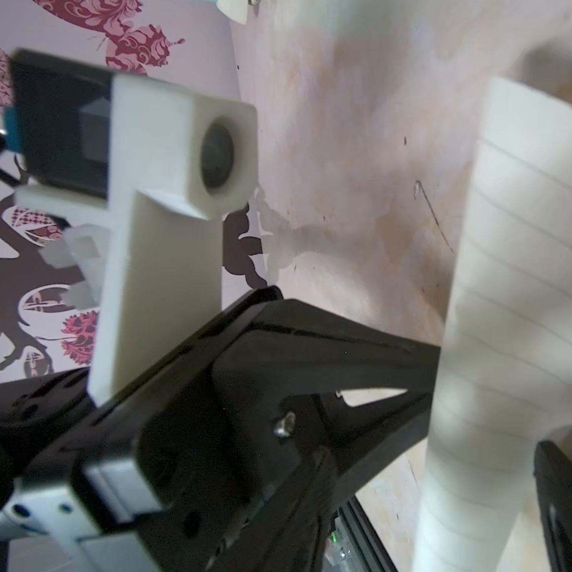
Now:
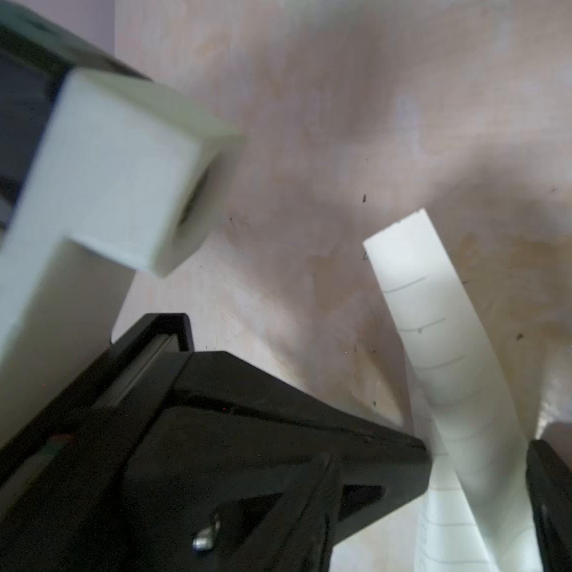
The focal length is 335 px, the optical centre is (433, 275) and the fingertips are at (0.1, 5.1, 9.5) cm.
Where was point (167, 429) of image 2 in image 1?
[244, 342]
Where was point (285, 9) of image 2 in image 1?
[327, 27]
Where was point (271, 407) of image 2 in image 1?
[324, 330]
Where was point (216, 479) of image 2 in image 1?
[278, 375]
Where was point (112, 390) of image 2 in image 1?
[223, 332]
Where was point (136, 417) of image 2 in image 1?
[226, 338]
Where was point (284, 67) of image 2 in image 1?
[333, 63]
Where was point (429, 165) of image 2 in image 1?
[448, 72]
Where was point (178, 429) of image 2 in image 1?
[251, 341]
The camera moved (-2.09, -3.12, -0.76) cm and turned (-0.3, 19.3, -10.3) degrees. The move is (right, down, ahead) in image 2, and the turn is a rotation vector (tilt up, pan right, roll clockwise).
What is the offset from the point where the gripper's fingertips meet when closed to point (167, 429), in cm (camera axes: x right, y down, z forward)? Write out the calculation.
Match in image 1: (244, 342)
Lens distortion: small
Corrected for the turn = (244, 342) rotated by (0.3, -19.3, 10.3) degrees = (38, 303)
Shift in x = 38 - 167 = -129 px
Pixels from centre = 38 - 433 = -395 px
Depth = (focal length · move right - pixels from centre · move ahead) / shift = (335 · (-2.09) - (-395) · (-0.76)) / (-129) = (-700.15 - 300.2) / (-129) = -1000.35 / (-129) = 7.8 cm
Right of the camera ≈ -6.2 cm
Down from the camera ≈ 3.3 cm
Offset = (right, down, depth) - fingertips = (-6.2, 3.3, 7.8) - (0.1, 5.1, 9.5) = (-6.3, -1.8, -1.7) cm
Is that point where the fingertips would close? no
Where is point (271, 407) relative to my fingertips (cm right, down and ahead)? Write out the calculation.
Match in image 1: (324, 330)
Lens distortion: small
Corrected for the turn = (324, 330) rotated by (0.3, -19.3, 10.3) degrees = (168, 303)
Shift in y = 303 - 407 = -104 px
Pixels from centre = 303 - 275 = 28 px
Depth = (focal length · move down - pixels from centre · move ahead) / shift = (335 · (-3.12) - 28 · (-0.76)) / (-104) = (-1045.2 - (-21.28)) / (-104) = -1023.92 / (-104) = 9.8 cm
Right of the camera ≈ -4.8 cm
Down from the camera ≈ 3.6 cm
Offset = (right, down, depth) - fingertips = (-4.8, 3.6, 9.8) - (0.1, 5.1, 9.5) = (-4.9, -1.5, 0.3) cm
Is that point where the fingertips would close? maybe
